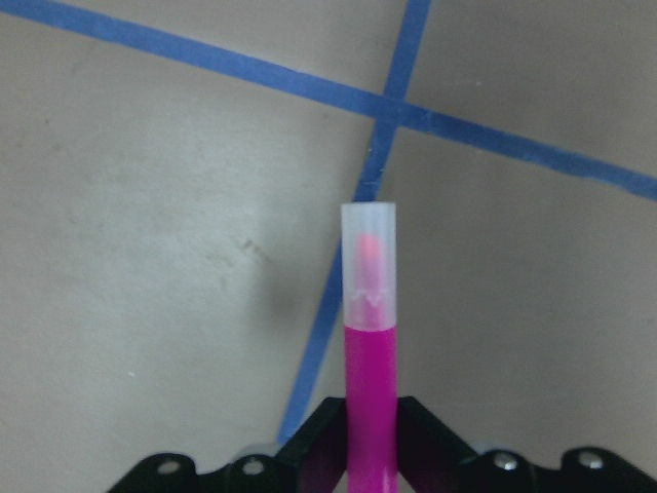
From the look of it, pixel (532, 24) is 20.5 centimeters from the camera.
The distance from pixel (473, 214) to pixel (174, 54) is 15.0 centimeters.
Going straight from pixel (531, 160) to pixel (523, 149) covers 0.7 centimeters.
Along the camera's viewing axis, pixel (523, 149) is 21.4 centimeters out.
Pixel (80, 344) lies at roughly 22.2 centimeters from the camera.
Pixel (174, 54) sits 20.2 centimeters from the camera.
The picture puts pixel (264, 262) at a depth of 22.0 centimeters.
